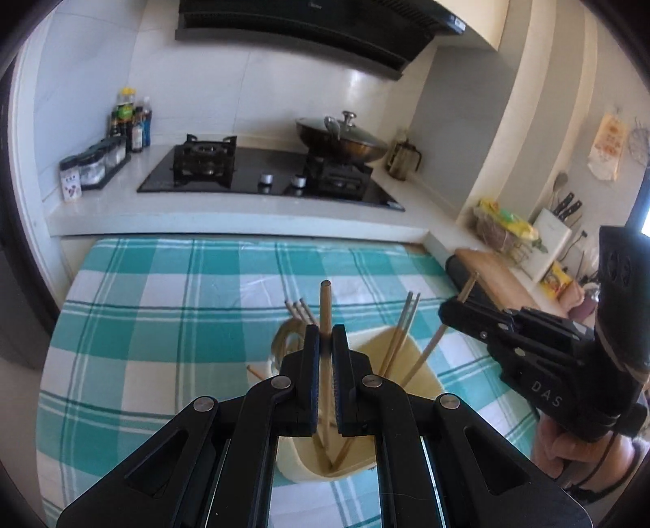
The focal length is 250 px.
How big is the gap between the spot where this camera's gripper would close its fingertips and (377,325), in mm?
323

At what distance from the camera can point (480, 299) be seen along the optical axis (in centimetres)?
50.3

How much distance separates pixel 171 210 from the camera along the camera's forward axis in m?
0.438

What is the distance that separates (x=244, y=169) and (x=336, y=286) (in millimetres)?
455

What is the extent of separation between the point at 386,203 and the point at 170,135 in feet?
2.837

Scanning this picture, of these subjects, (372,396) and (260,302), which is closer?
(372,396)

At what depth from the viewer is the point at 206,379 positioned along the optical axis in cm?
27.9

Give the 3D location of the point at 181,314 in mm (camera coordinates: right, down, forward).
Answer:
(-217, 71, 338)

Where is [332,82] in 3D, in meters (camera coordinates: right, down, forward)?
(0.037, -0.754, 0.812)

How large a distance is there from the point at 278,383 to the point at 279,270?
1.354 feet

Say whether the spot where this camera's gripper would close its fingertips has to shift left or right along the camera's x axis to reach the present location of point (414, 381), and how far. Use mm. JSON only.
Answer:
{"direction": "right", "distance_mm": 98}

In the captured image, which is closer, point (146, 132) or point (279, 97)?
point (146, 132)

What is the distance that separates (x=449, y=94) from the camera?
761 mm

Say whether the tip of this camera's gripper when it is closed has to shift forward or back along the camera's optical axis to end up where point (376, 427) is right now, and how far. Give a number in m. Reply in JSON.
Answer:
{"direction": "back", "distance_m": 0.071}

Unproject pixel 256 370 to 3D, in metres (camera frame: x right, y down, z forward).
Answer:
(-0.089, 0.137, 0.310)

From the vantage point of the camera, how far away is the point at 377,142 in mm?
686

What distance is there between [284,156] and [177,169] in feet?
1.339

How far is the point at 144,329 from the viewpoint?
29.6cm

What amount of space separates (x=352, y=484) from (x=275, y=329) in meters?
0.252

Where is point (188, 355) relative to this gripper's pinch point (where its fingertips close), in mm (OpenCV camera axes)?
(-184, 84, 165)

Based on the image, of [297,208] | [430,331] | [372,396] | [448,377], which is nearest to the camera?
[372,396]

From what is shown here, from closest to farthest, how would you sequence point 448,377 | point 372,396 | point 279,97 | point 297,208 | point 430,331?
point 372,396
point 448,377
point 430,331
point 297,208
point 279,97

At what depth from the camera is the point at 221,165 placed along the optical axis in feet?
2.067

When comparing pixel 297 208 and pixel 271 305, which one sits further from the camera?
pixel 297 208

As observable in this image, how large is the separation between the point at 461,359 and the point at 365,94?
1040mm

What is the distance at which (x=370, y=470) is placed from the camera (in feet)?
0.768

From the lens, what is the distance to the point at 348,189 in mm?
735
